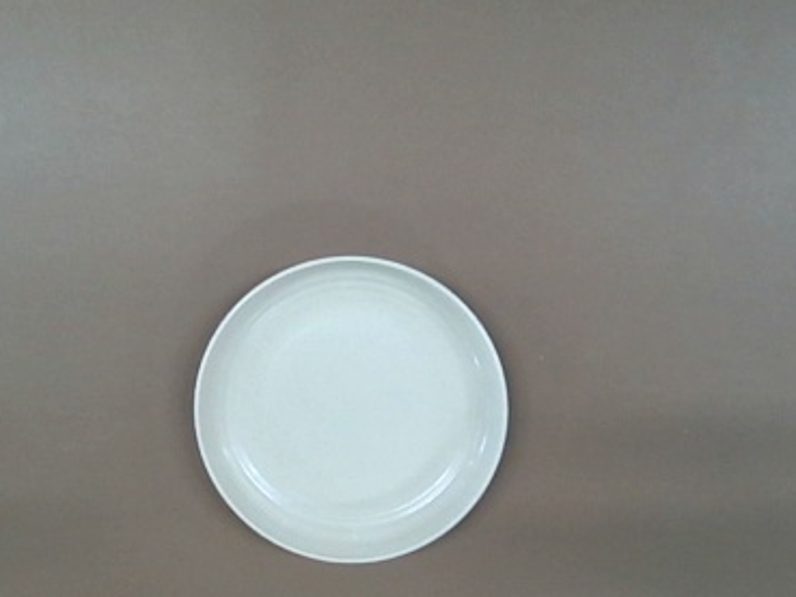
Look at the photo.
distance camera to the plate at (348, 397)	545 millimeters.
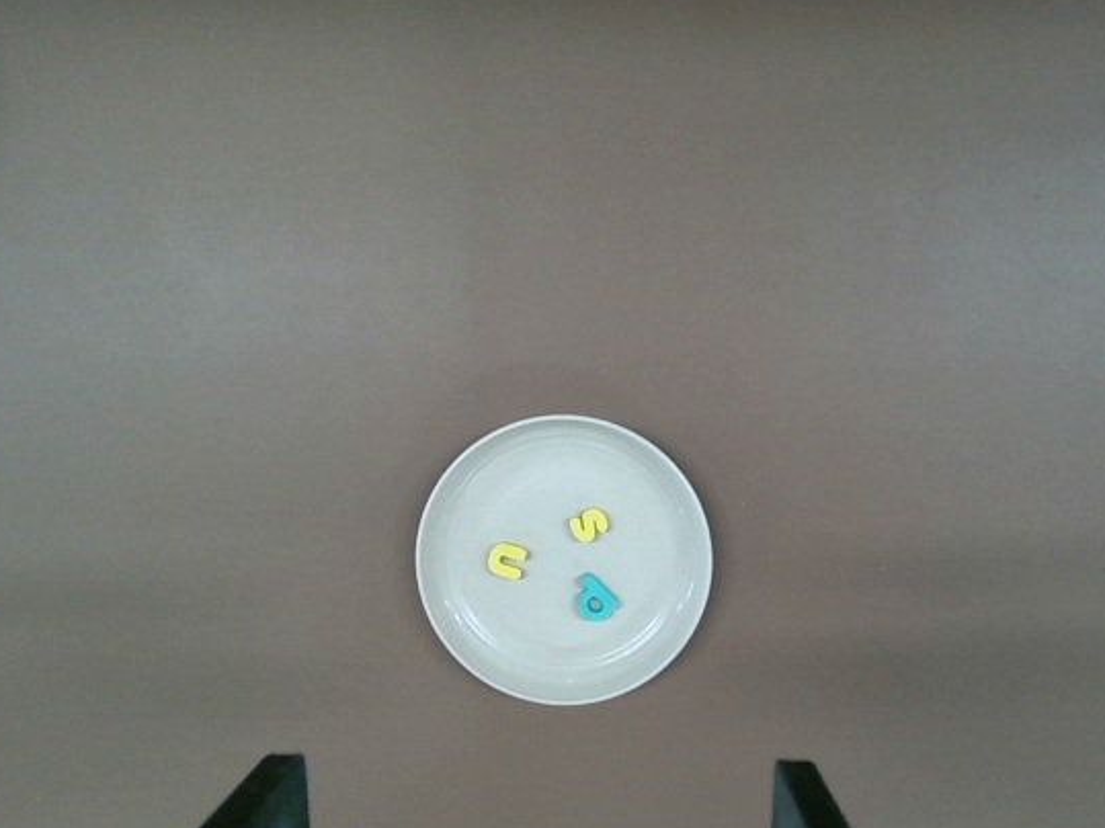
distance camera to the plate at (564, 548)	548 millimeters.
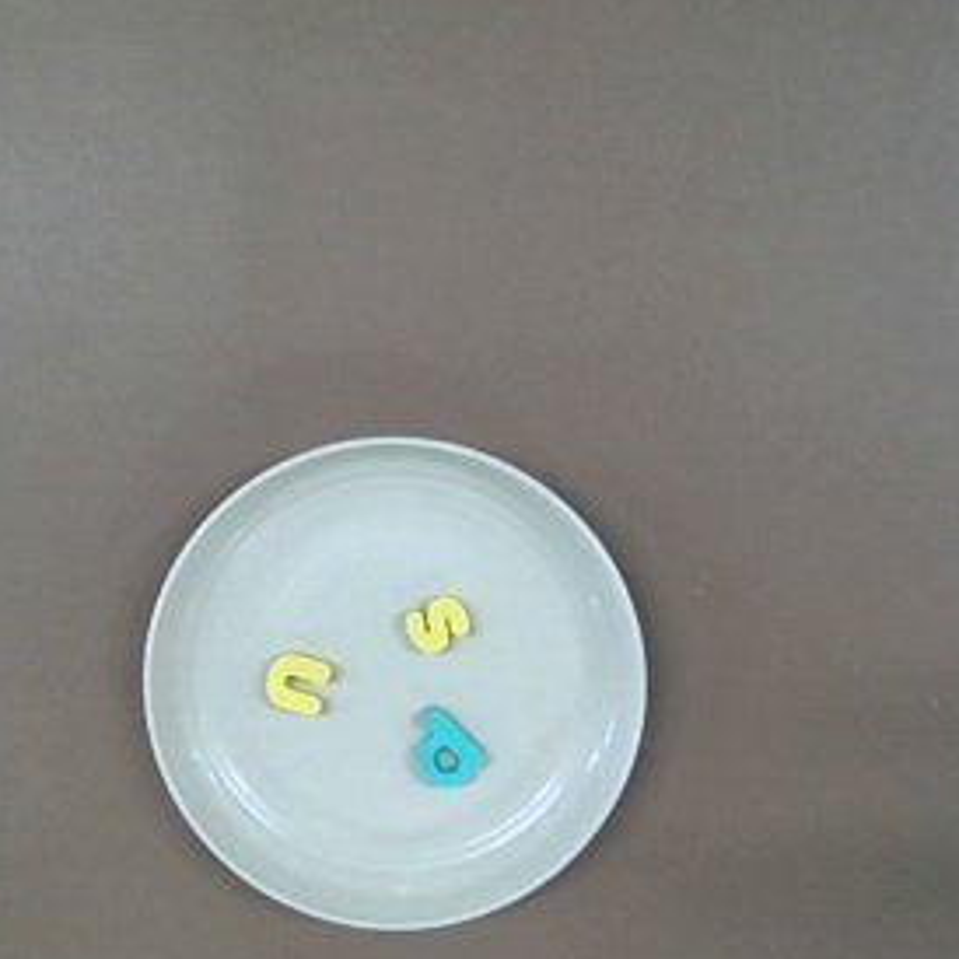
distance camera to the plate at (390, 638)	551 millimeters.
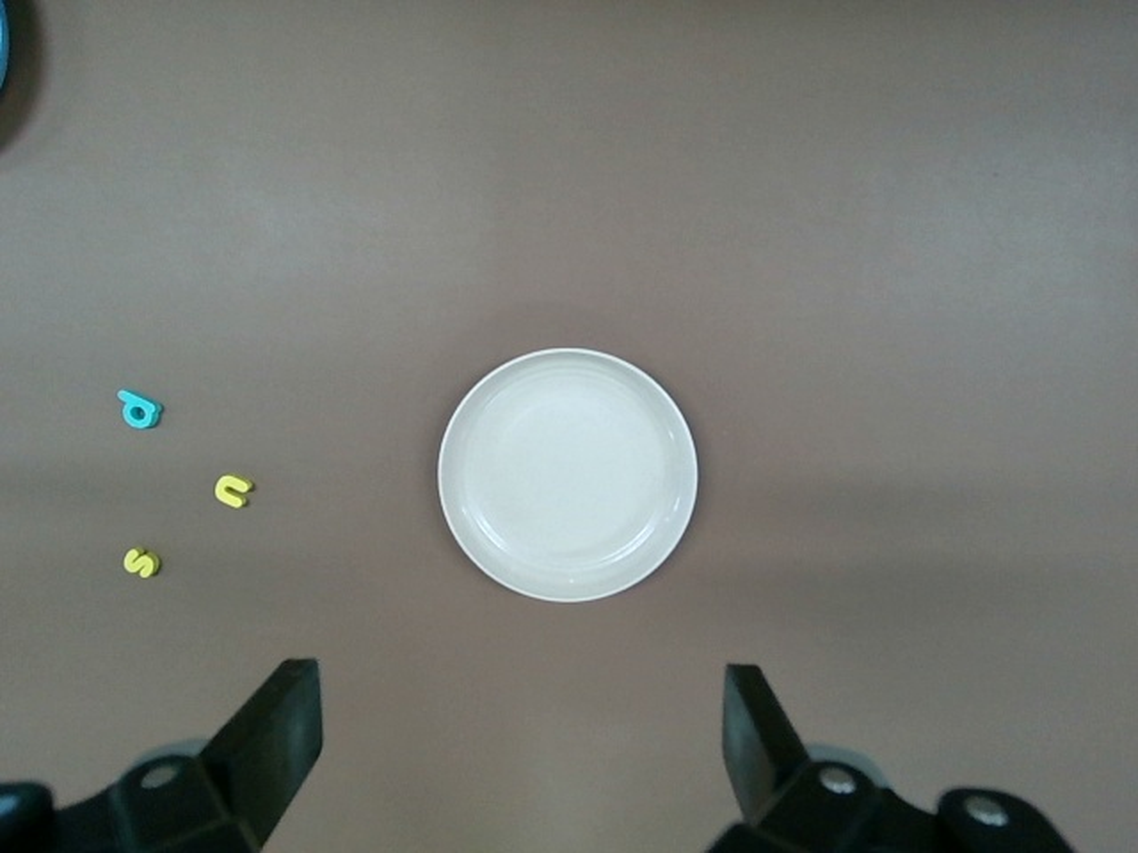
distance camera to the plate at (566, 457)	543 millimeters.
